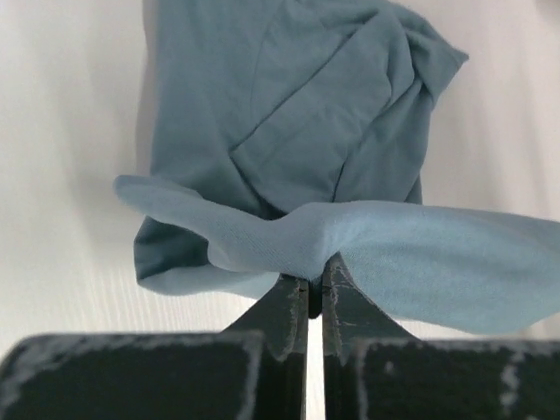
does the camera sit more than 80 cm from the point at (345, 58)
Nope

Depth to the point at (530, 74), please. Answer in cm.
It's 44.6 cm away.

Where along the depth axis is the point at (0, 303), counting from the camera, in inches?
11.4 in from the camera.

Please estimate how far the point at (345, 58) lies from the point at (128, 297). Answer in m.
Close to 0.255 m.

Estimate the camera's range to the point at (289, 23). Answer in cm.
About 35.5 cm.

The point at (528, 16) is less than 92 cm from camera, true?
Yep

